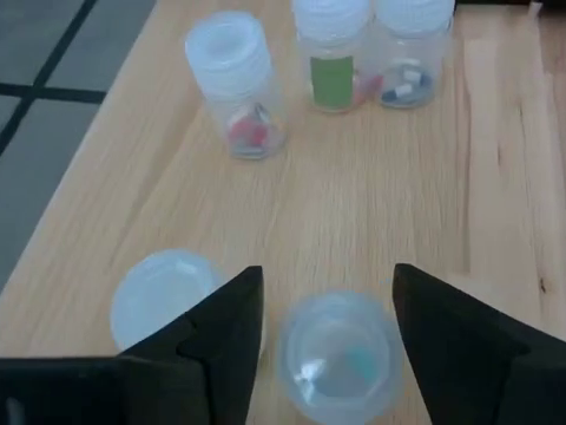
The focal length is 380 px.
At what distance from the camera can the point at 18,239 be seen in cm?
125.0

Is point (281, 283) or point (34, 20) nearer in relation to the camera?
point (281, 283)

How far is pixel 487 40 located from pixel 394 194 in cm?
35.3

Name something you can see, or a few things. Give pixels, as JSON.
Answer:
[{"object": "white cap", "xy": [166, 300]}]

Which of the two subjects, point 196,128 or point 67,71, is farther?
point 67,71

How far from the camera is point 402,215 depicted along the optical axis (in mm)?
177

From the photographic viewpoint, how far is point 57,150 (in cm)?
140.5

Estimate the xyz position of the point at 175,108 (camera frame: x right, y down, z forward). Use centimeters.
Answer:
(-6.5, -6.3, 23.3)

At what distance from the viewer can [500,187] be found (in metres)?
0.338

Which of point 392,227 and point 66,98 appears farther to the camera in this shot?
point 66,98

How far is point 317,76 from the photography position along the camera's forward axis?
0.611ft

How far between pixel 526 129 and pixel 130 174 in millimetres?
358

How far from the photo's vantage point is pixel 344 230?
17.8cm

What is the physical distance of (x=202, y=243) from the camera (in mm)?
187

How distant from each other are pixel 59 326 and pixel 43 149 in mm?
1491

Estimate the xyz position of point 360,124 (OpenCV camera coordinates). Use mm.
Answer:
(42, -47, 205)

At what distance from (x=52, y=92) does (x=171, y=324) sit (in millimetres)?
1822

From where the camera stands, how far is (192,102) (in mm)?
233
